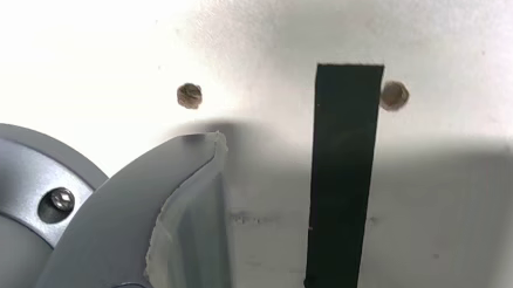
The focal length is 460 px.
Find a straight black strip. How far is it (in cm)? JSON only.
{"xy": [347, 90], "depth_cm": 14.2}
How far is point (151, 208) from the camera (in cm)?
9.0
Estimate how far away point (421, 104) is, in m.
0.14
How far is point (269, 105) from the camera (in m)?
0.15
